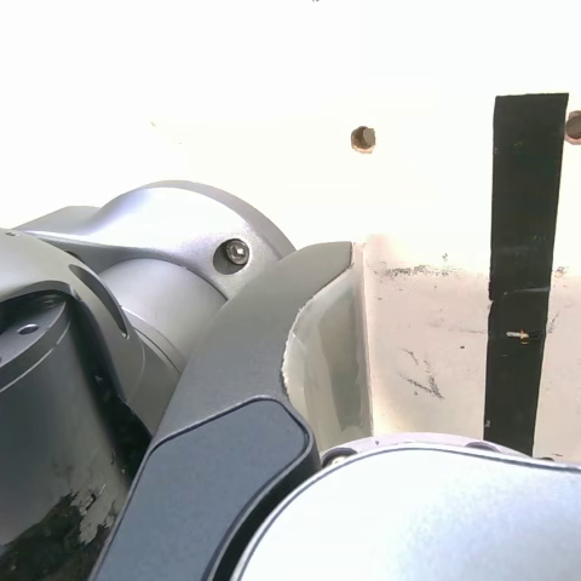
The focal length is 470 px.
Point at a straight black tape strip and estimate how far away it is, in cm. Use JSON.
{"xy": [528, 121], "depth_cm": 13.8}
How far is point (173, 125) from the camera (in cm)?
16.8
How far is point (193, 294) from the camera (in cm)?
16.2
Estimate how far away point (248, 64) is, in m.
0.152
